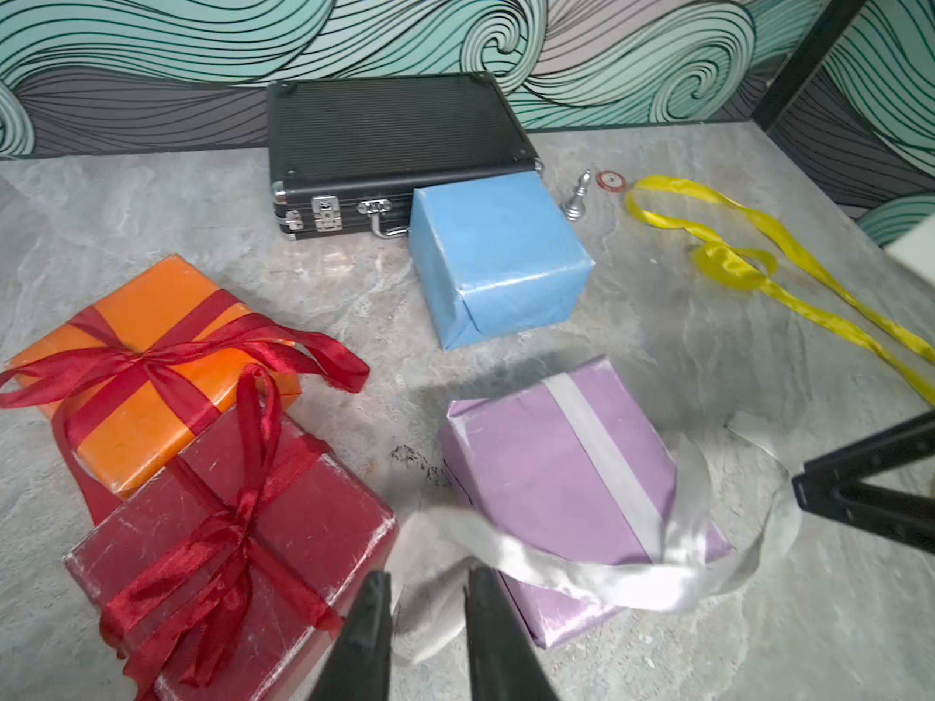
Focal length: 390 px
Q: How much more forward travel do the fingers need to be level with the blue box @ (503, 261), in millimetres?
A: Close to 273 millimetres.
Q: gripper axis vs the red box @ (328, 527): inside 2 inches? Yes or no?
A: no
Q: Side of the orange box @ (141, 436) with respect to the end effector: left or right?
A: Left.
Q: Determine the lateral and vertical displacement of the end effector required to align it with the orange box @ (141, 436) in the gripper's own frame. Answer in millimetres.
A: The gripper should go 177 millimetres to the left and 62 millimetres down.
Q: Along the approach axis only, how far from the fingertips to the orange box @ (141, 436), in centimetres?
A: Roughly 13.4 centimetres.
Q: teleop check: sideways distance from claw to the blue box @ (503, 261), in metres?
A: Estimate: 0.065 metres to the right.
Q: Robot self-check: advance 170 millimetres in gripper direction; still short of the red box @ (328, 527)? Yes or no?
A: no
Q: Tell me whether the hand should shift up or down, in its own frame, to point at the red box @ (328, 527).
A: In gripper coordinates, the vertical direction toward the red box @ (328, 527) is down.
